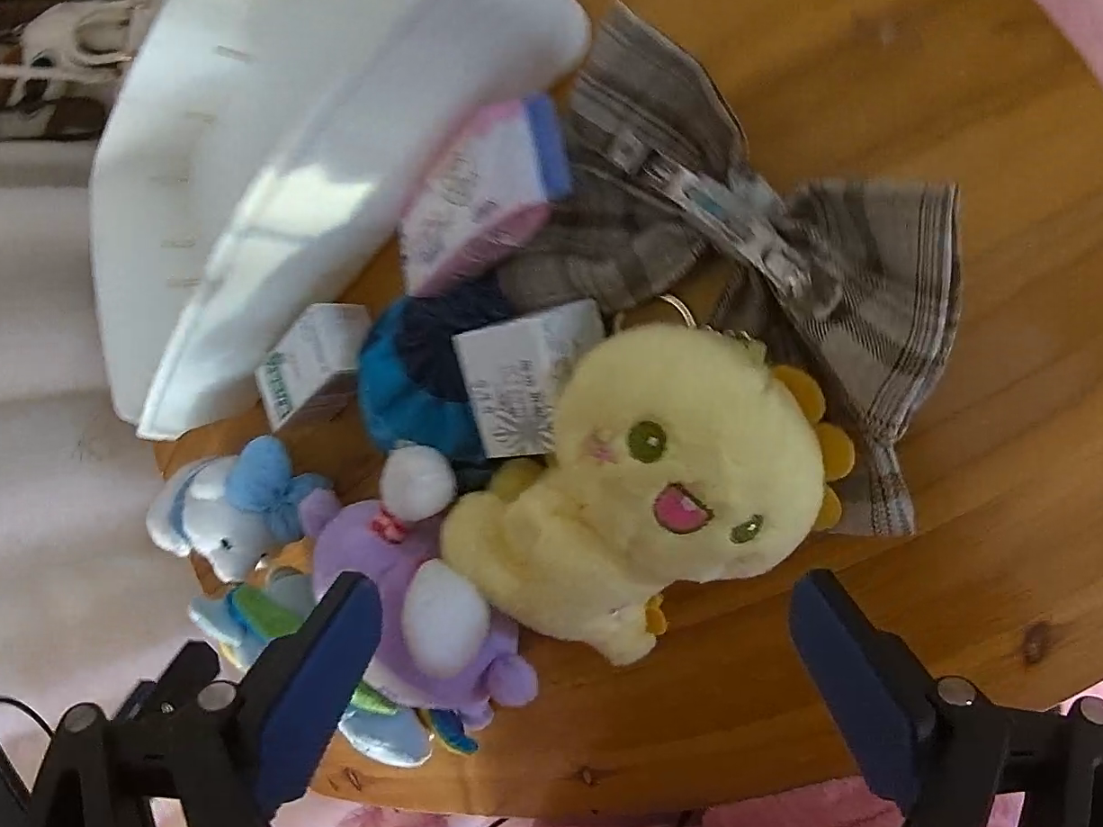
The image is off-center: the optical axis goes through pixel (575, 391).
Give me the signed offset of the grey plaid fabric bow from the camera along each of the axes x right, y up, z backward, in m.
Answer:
(0.061, 0.046, -0.139)
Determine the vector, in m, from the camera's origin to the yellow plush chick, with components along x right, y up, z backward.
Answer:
(0.020, -0.016, -0.125)
